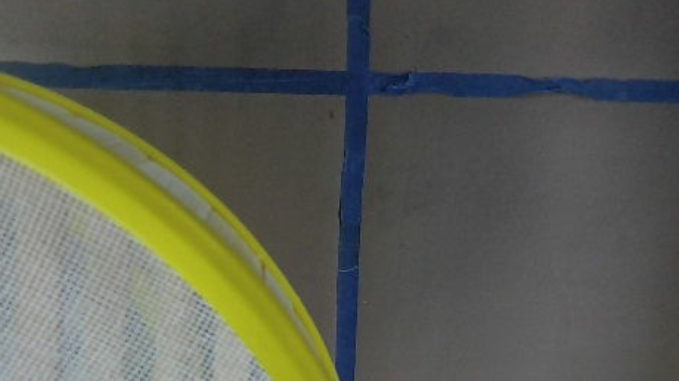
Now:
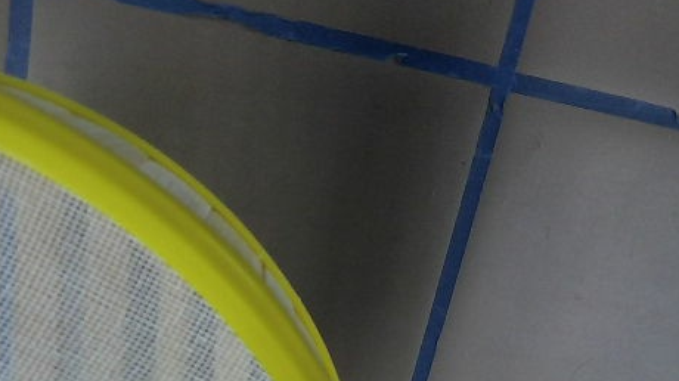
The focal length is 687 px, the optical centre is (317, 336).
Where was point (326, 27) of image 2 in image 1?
[661, 81]
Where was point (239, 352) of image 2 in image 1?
moved
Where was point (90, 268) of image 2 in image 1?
moved
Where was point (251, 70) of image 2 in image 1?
[586, 139]
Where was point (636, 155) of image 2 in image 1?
out of view
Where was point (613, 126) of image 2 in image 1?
out of view
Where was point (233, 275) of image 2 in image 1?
moved
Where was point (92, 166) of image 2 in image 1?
moved
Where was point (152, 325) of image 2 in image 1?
moved
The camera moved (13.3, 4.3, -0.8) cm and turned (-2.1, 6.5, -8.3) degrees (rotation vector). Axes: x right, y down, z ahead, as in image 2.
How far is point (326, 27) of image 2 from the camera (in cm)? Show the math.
Match in image 1: (661, 81)
Lens distortion: small
Corrected for the turn = (661, 81) rotated by (2.1, -6.5, 8.3) degrees = (605, 111)
Disparity in x = 605 - 326 = 279 px
Pixels from centre = 605 - 317 = 288 px
Depth = (focal length × move right - pixels from centre × move ahead) / disparity = (687 × 13.3 - 288 × (-0.8)) / 279 = (9137.1 - (-230.4)) / 279 = 9367.5 / 279 = 33.6 cm
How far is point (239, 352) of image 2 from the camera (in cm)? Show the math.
Match in image 1: it moved, so can't triangulate
Estimated depth ≈ 14.5 cm
